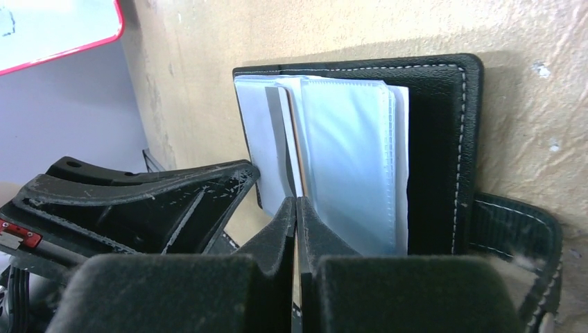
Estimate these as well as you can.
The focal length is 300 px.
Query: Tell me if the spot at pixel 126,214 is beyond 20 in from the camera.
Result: no
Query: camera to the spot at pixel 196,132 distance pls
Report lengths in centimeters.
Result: around 33 cm
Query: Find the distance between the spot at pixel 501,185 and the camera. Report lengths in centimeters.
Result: around 9 cm
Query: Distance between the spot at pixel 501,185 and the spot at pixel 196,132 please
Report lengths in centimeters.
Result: around 30 cm
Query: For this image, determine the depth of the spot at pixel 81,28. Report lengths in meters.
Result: around 0.42 m
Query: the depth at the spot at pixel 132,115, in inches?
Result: around 27 in
